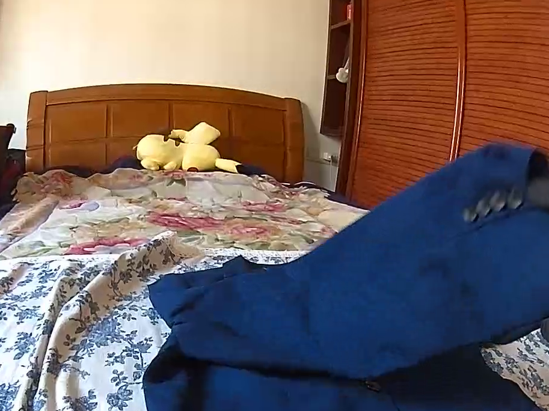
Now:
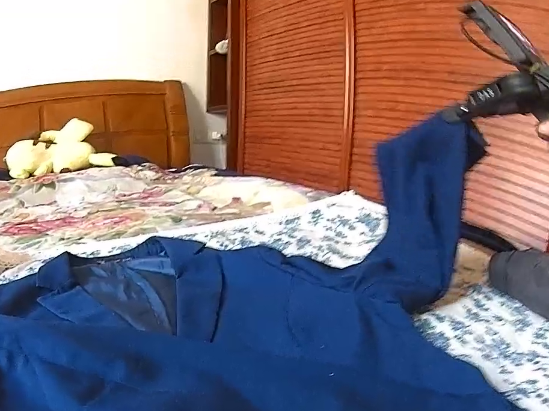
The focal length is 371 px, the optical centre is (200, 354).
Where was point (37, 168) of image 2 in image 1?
[167, 163]
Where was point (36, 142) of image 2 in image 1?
[166, 138]
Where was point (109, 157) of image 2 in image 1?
[234, 164]
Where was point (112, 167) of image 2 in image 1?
[236, 173]
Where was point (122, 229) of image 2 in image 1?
[265, 240]
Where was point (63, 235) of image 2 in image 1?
[216, 236]
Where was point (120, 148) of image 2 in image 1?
[242, 155]
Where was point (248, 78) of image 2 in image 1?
[364, 111]
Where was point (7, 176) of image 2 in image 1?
[138, 166]
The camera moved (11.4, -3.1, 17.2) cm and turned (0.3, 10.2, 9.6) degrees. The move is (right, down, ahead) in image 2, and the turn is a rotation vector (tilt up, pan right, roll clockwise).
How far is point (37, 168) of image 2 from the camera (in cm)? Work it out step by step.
Match in image 1: (167, 163)
Lens distortion: too large to triangulate
Depth ~ 126.5 cm
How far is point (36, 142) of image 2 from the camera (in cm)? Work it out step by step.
Match in image 1: (166, 138)
Lens distortion: too large to triangulate
Depth ~ 129.4 cm
